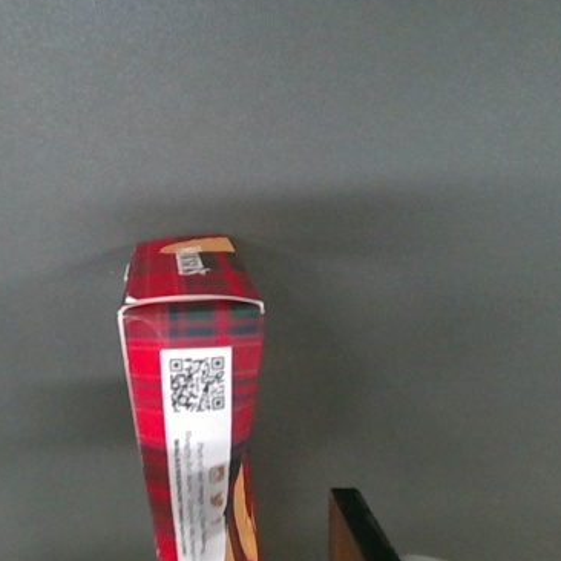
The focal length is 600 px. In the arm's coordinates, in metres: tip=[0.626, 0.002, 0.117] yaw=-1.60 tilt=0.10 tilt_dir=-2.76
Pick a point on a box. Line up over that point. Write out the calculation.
Box: at (193, 387)
Where the gripper would land: (151, 475)
Offset right in the picture ≈ 0.013 m
Offset up in the picture ≈ 0.027 m
Picture right, in the arm's axes = (cos(yaw), sin(yaw)) = (cos(-1.60), sin(-1.60)) = (-0.029, -1.000)
Picture up, in the arm's axes = (-sin(yaw), cos(yaw)) = (1.000, -0.029)
Move = offset right × picture right + offset up × picture up = 0.013 × (-0.029, -1.000) + 0.027 × (1.000, -0.029) = (0.027, -0.014) m
Goal = tip + move = (0.626, 0.002) + (0.027, -0.014) = (0.653, -0.012) m
Distance to move = √(0.027² + (-0.014)²) = 0.030 m
Lined up before the move (within 0.02 m)? 0.030 ≥ 0.02, so no
